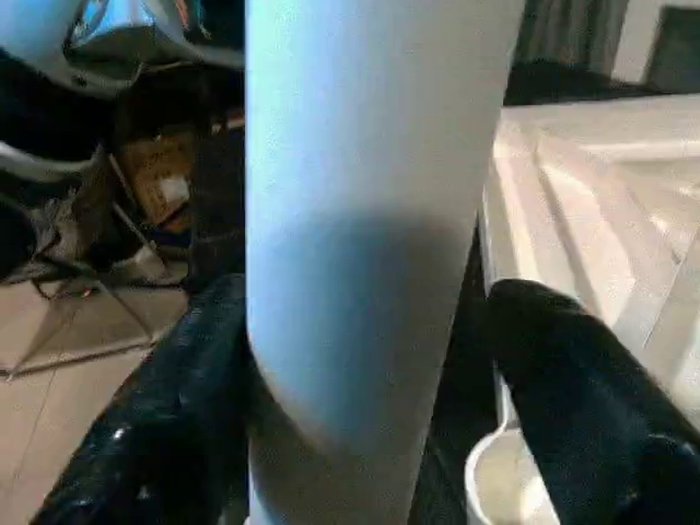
Prompt: Compared with the point at (x=401, y=261), is the point at (x=570, y=304) farther from the camera? Return a boolean.
Response: true

Prompt: What's the camera depth reading for the point at (x=289, y=269)? (in cm) Roughly is fine.
Response: 6 centimeters

Prompt: Please report the distance between the lens and the point at (x=264, y=461). (in cm) Roughly is fine.
Response: 8 centimeters

Prompt: The point at (x=588, y=389): more than 3 centimeters from the lens or not? Return a boolean.
Response: true

Prompt: How much distance separates the camera from the point at (x=681, y=423)? (in cm) Roughly is fine.
Response: 6 centimeters

Prompt: the depth at the point at (x=576, y=506)? (in cm) Roughly is fine.
Response: 7 centimeters

Prompt: The point at (x=681, y=423) is how far from the point at (x=401, y=261)? (in cm) Roughly is fine.
Response: 4 centimeters

